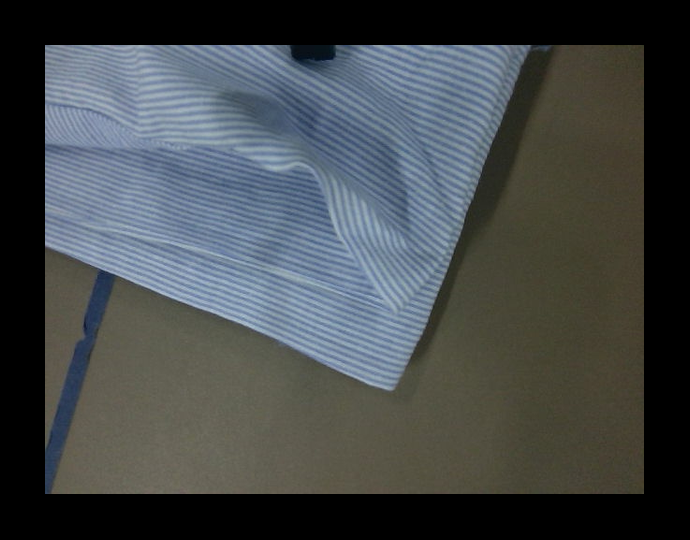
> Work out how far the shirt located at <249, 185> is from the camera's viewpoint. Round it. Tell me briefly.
Around 18 cm.
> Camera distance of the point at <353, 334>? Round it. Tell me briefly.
It's about 17 cm away.
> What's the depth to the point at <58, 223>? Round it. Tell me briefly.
I'd say 19 cm.
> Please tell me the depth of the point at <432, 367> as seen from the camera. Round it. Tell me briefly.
I'd say 18 cm.
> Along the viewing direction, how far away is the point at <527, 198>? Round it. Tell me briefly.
Depth: 17 cm.
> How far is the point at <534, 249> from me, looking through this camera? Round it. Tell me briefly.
17 cm.
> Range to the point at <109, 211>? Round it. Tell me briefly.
The depth is 19 cm.
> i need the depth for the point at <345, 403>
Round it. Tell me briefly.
Somewhere near 19 cm.
